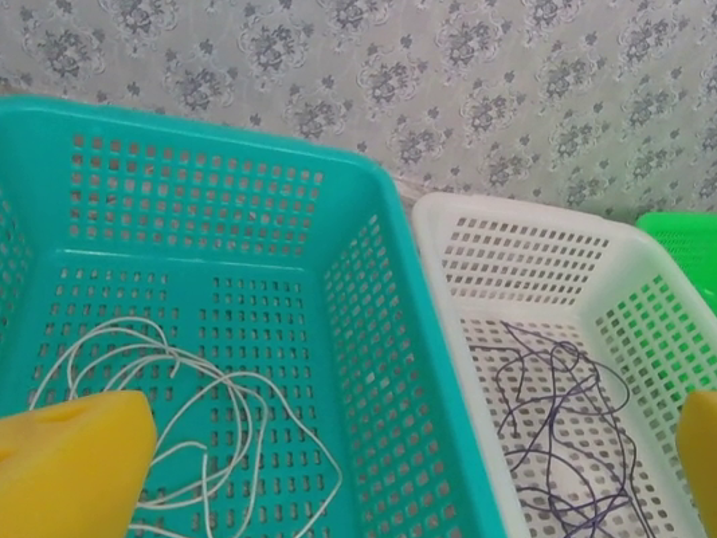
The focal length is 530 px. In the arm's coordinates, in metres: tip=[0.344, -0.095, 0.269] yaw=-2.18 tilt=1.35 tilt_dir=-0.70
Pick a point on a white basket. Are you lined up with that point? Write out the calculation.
White basket: at (508, 212)
Going straight down, the gripper lands: below the image
Gap right in the image ≈ 0.142 m
Gap up in the image ≈ 0.296 m
Image right, in the arm's axes = (cos(yaw), sin(yaw)) = (cos(-2.18), sin(-2.18)) = (-0.572, -0.820)
Image up, in the arm's axes = (-sin(yaw), cos(yaw)) = (0.820, -0.572)
Move = gap right · image right + gap up · image up = 0.142 · (-0.572, -0.820) + 0.296 · (0.820, -0.572) = (0.161, -0.286) m
New position = tip + move = (0.344, -0.095) + (0.161, -0.286) = (0.505, -0.381) m
Distance to move = √(0.161² + (-0.286)²) = 0.328 m
Lined up (within 0.02 m)? 0.328 ≥ 0.02, so no
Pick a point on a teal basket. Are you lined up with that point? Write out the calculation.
Teal basket: at (372, 183)
Going straight down, the gripper lands: below the image
Gap right in the image ≈ 0.026 m
Gap up in the image ≈ 0.278 m
Image right, in the arm's axes = (cos(yaw), sin(yaw)) = (cos(-2.18), sin(-2.18)) = (-0.572, -0.820)
Image up, in the arm's axes = (-sin(yaw), cos(yaw)) = (0.820, -0.572)
Move = gap right · image right + gap up · image up = 0.026 · (-0.572, -0.820) + 0.278 · (0.820, -0.572) = (0.213, -0.180) m
New position = tip + move = (0.344, -0.095) + (0.213, -0.180) = (0.557, -0.275) m
Distance to move = √(0.213² + (-0.180)²) = 0.279 m
Lined up (within 0.02 m)? 0.279 ≥ 0.02, so no
